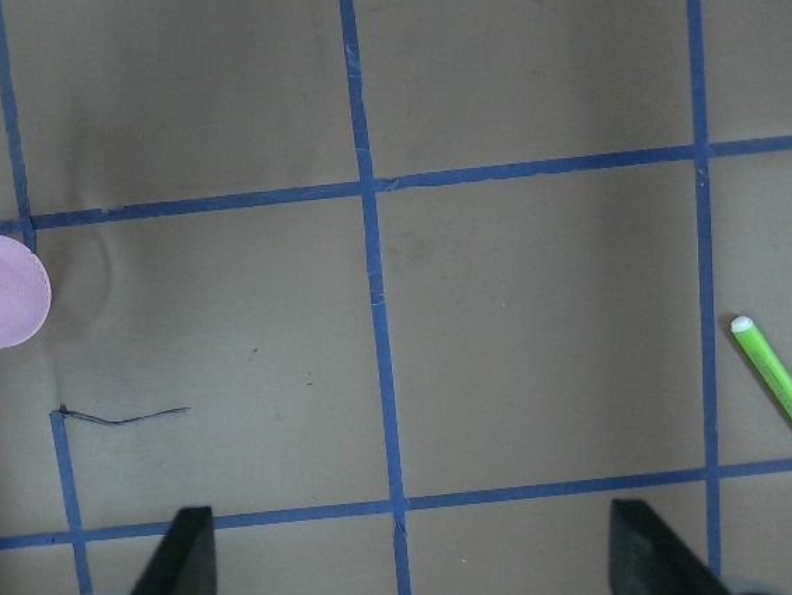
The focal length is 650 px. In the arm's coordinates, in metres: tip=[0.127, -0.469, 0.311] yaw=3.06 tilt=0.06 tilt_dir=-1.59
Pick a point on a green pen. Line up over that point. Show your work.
Green pen: pixel (746, 333)
Spot straight below the gripper: (379, 339)
Error right in the picture ≈ 0.262 m
Error up in the picture ≈ 0.000 m
Picture right, in the arm's axes = (cos(yaw), sin(yaw)) = (cos(3.06), sin(3.06)) = (-0.997, 0.082)
Picture up, in the arm's axes = (-sin(yaw), cos(yaw)) = (-0.082, -0.997)
Move = error right * picture right + error up * picture up = 0.262 * (-0.997, 0.082) + 0.000 * (-0.082, -0.997) = (-0.261, 0.021) m
Target = tip + move = (0.127, -0.469) + (-0.261, 0.021) = (-0.134, -0.448) m
Distance to move = sqrt((-0.261)^2 + 0.021^2) = 0.262 m
Lined up before the move (within 0.02 m)? 0.262 >= 0.02, so no
